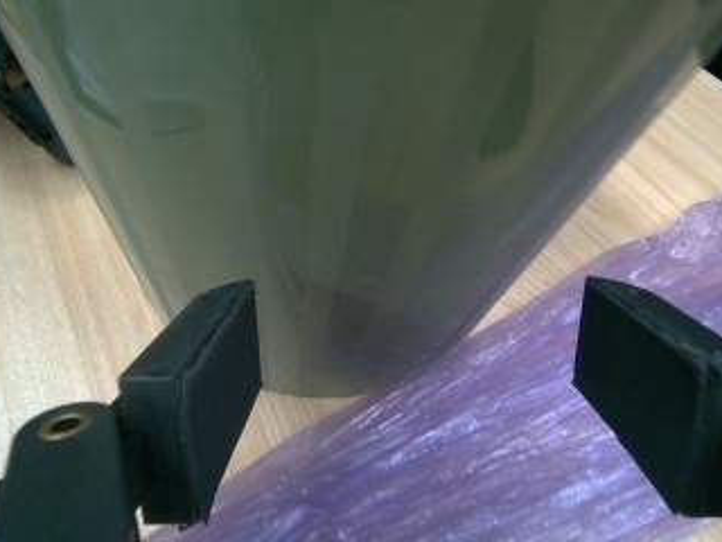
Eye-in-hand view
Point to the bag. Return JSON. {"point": [486, 450]}
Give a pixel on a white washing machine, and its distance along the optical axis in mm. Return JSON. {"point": null, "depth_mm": null}
